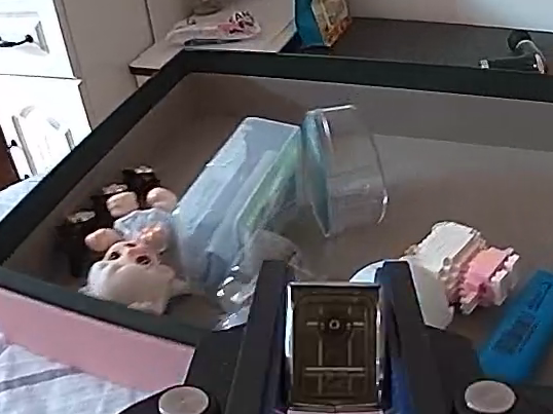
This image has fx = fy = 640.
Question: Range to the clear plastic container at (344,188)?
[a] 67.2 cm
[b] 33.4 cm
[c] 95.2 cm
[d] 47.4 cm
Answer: [b]

